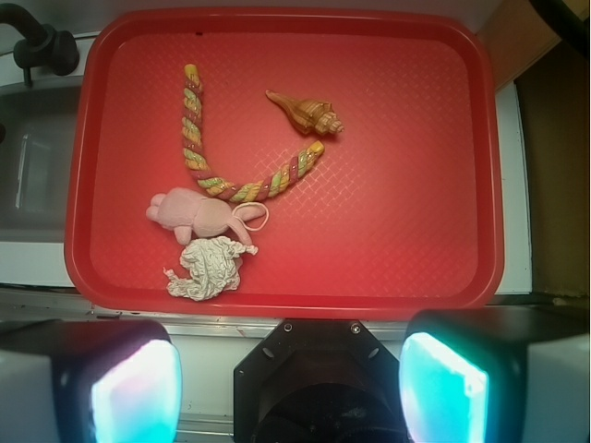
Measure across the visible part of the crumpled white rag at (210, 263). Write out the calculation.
True size: about 5.0 cm
Edges: (205, 238), (217, 294)
Size in pixels = sqrt((217 - 205)^2 + (294 - 238)^2) = 57 px
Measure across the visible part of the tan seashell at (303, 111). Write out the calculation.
True size: about 3.1 cm
Edges: (299, 132), (306, 99)
Size in pixels = sqrt((306 - 299)^2 + (132 - 99)^2) = 34 px
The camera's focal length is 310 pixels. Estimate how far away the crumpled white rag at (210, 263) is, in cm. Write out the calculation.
Depth = focal length * true size / size in pixels = 310 * 5.0 / 57 = 27.2 cm
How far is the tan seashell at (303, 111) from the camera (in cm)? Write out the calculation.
Depth = focal length * true size / size in pixels = 310 * 3.1 / 34 = 28.3 cm
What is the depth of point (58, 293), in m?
0.298
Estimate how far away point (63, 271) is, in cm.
30.5
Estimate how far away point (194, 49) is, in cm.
30.8
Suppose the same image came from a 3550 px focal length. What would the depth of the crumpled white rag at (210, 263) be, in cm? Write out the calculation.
Depth = focal length * true size / size in pixels = 3550 * 5.0 / 57 = 311.4 cm
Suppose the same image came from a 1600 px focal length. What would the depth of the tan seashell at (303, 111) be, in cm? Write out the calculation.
Depth = focal length * true size / size in pixels = 1600 * 3.1 / 34 = 145.9 cm
